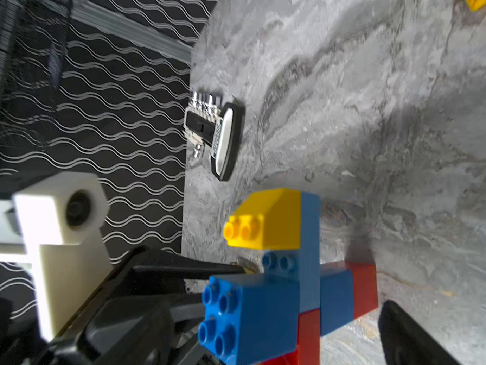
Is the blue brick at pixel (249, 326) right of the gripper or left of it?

left

